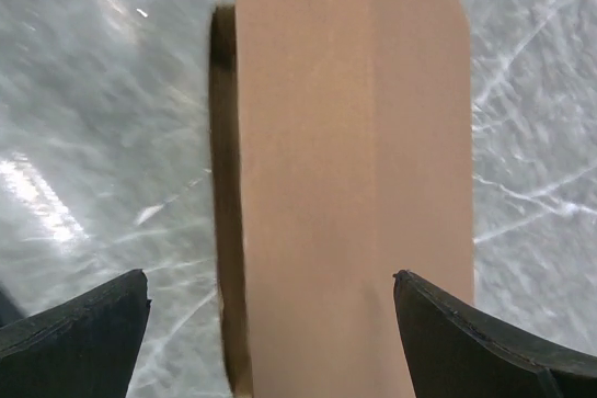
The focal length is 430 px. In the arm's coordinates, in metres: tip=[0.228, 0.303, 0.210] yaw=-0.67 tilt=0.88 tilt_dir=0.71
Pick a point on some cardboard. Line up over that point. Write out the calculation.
Cardboard: at (348, 189)
Where the gripper would land: (265, 277)
Error right in the image ≈ 0.031 m
Error up in the image ≈ 0.032 m
Image right, in the arm's axes = (cos(yaw), sin(yaw)) = (cos(-0.67), sin(-0.67)) = (0.784, -0.621)
Image up, in the arm's axes = (-sin(yaw), cos(yaw)) = (0.621, 0.784)
Move = error right × image right + error up × image up = 0.031 × (0.784, -0.621) + 0.032 × (0.621, 0.784) = (0.044, 0.006) m
Goal = tip + move = (0.228, 0.303) + (0.044, 0.006) = (0.272, 0.309) m
Distance to move = √(0.044² + 0.006²) = 0.044 m
Lined up already (within 0.02 m)? 0.044 ≥ 0.02, so no
